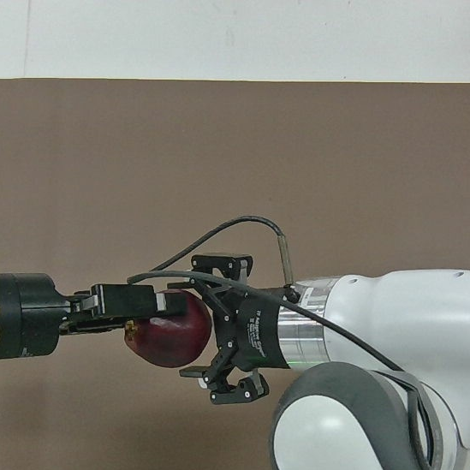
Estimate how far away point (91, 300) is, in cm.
51.0
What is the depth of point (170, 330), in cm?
57.5
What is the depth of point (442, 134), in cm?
92.5
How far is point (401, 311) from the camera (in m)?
0.424
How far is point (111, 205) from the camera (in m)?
0.896
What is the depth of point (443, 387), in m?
0.426
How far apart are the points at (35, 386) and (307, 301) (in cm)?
54.2
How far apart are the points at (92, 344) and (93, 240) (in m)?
0.158
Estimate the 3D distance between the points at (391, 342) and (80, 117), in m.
0.707
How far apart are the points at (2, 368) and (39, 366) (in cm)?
5.3
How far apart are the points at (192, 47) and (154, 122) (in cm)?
13.8
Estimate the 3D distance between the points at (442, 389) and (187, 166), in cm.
61.2
